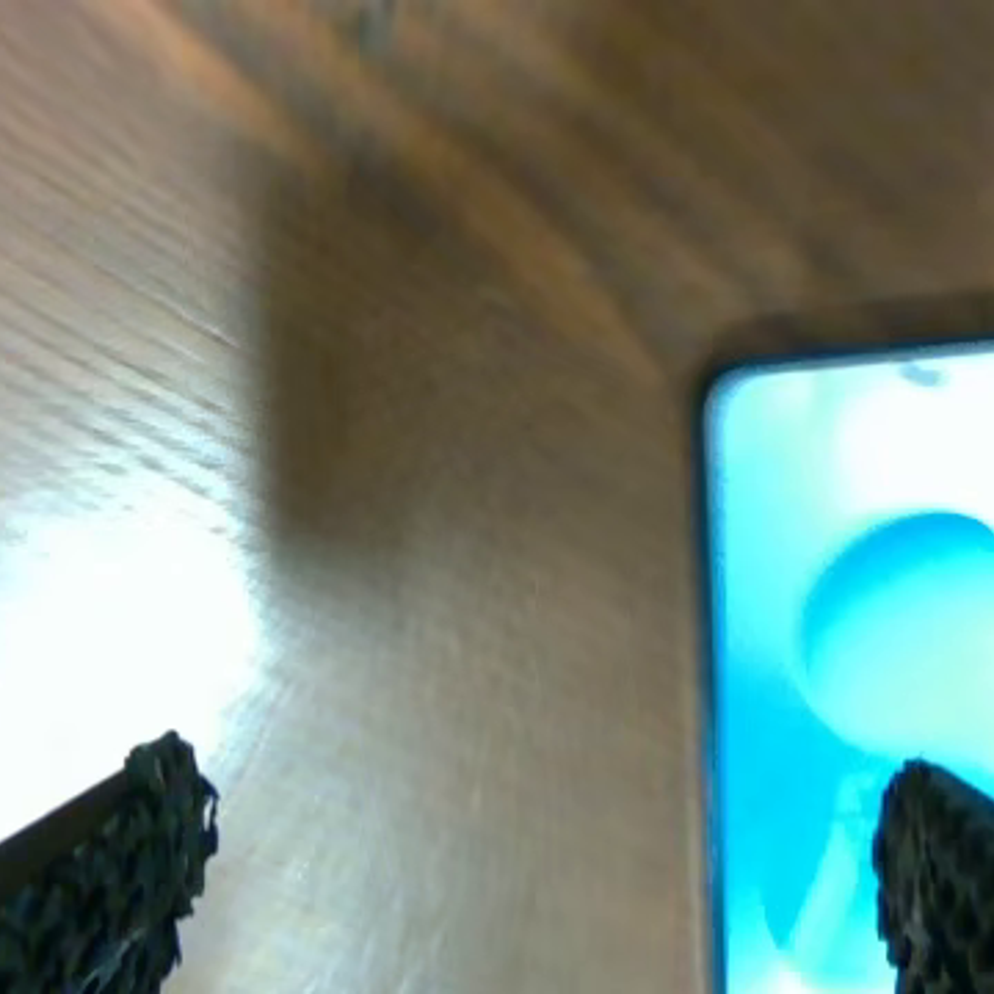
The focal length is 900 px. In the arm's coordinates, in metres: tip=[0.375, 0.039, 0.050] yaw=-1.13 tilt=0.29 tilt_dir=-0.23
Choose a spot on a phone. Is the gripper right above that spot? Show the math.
Phone: pixel (918, 468)
Spot straight below the gripper: (472, 619)
Error right in the image ≈ 0.073 m
Error up in the image ≈ 0.026 m
Image right, in the arm's axes = (cos(yaw), sin(yaw)) = (cos(-1.13), sin(-1.13)) = (0.427, -0.904)
Image up, in the arm's axes = (-sin(yaw), cos(yaw)) = (0.904, 0.427)
Move = error right × image right + error up × image up = 0.073 × (0.427, -0.904) + 0.026 × (0.904, 0.427) = (0.055, -0.055) m
New position = tip + move = (0.375, 0.039) + (0.055, -0.055) = (0.430, -0.016) m
Distance to move = √(0.055² + (-0.055)²) = 0.078 m
Lined up (within 0.02 m)? 0.078 ≥ 0.02, so no
